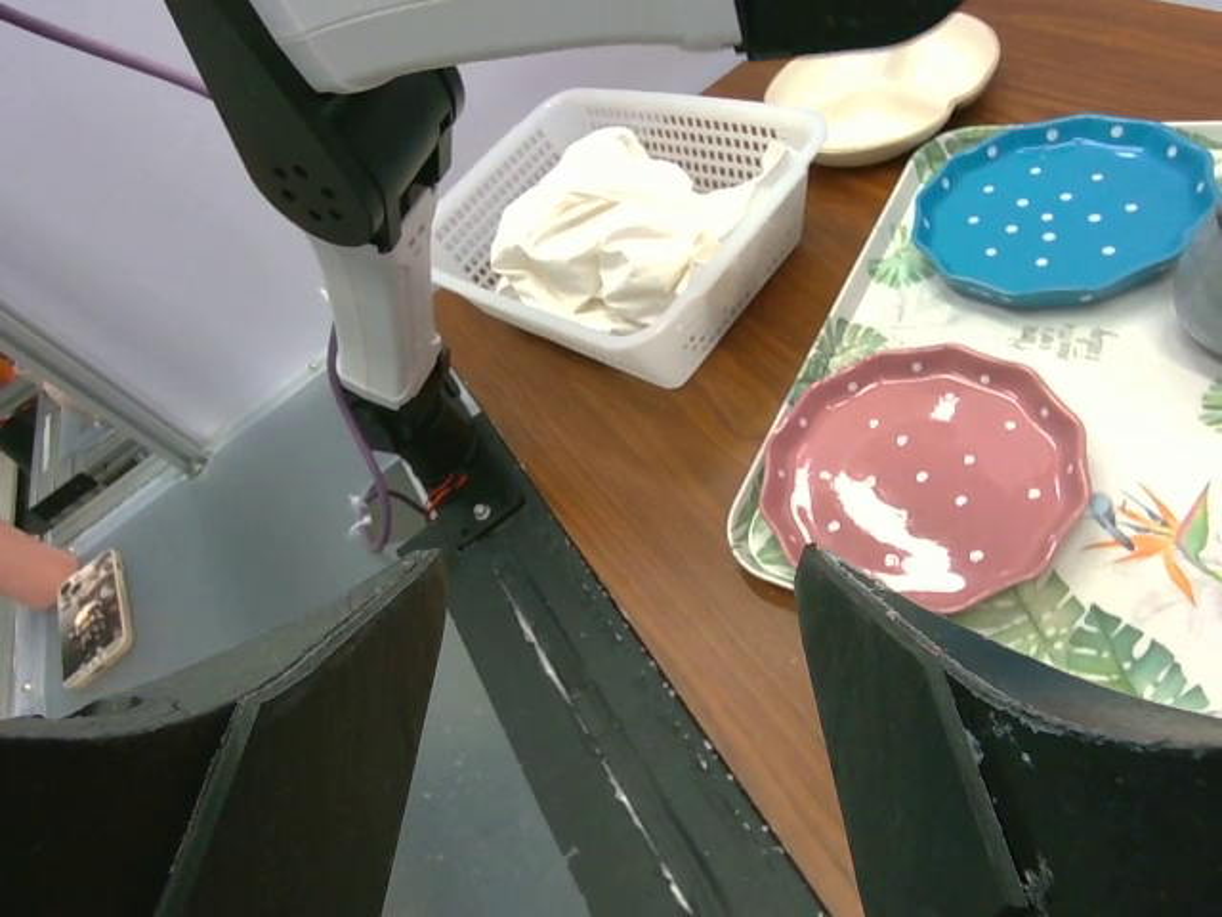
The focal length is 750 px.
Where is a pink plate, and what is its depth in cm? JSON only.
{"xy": [930, 463], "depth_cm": 48.4}
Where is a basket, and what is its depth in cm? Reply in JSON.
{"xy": [718, 138], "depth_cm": 66.3}
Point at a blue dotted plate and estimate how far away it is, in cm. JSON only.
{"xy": [1066, 211], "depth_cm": 55.3}
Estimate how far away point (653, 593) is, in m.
0.530
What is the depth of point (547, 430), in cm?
66.0
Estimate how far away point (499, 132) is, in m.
0.814
